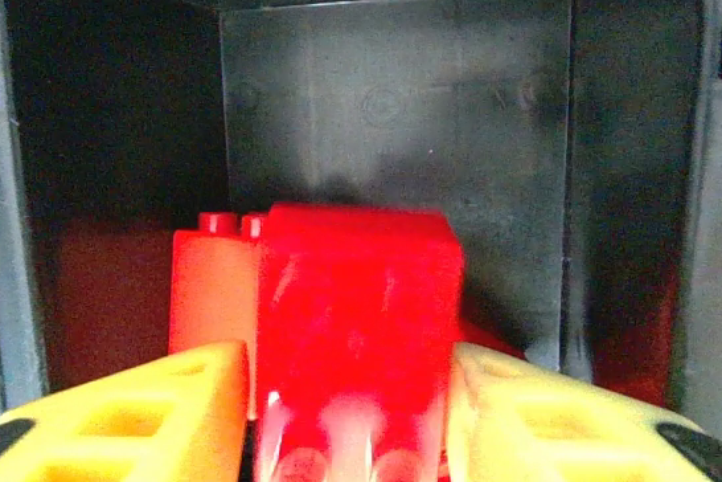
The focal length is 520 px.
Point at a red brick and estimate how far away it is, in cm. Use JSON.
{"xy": [356, 273], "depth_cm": 7.7}
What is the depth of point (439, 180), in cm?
14.5
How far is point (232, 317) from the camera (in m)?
0.12
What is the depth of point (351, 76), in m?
0.15
